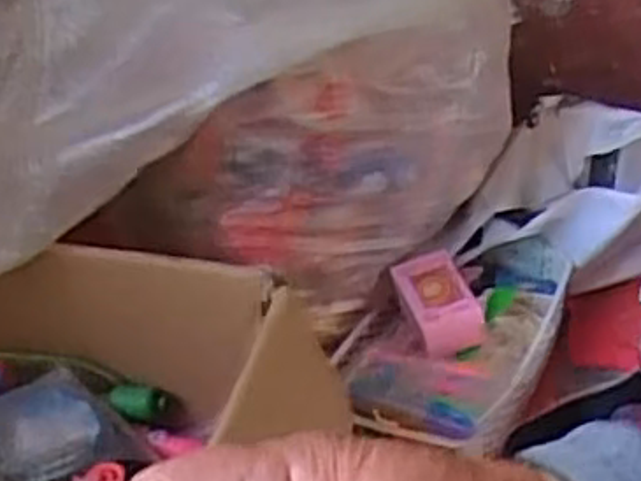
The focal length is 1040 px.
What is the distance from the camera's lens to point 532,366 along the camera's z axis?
1.029m

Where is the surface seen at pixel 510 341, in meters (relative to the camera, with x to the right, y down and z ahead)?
(0.200, 0.107, 1.085)

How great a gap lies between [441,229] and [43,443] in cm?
45.5

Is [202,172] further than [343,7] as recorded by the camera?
Yes

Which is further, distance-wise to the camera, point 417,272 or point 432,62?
point 417,272

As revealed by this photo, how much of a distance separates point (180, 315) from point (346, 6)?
32.1 cm

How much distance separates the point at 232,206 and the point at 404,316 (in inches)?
9.23

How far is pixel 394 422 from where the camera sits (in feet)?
3.291

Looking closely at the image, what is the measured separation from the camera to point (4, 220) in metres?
0.948

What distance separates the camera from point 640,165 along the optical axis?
1049 mm

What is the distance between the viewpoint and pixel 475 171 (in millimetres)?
1098

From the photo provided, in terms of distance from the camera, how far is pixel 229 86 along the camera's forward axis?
875 mm

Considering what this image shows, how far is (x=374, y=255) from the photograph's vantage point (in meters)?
1.092

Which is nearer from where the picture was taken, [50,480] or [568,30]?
[50,480]

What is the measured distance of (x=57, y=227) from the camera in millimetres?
944

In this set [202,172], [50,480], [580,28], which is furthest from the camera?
[580,28]

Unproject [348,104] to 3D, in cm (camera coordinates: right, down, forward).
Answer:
(2.7, -12.7, 97.0)

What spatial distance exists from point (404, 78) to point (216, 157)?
0.649 ft

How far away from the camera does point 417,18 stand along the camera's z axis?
0.915 m

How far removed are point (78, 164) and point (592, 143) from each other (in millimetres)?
543

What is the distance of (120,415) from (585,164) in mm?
549

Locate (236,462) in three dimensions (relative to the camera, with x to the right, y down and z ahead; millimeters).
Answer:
(-22, 60, 289)

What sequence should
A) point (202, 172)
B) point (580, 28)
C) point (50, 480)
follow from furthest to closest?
point (580, 28), point (202, 172), point (50, 480)
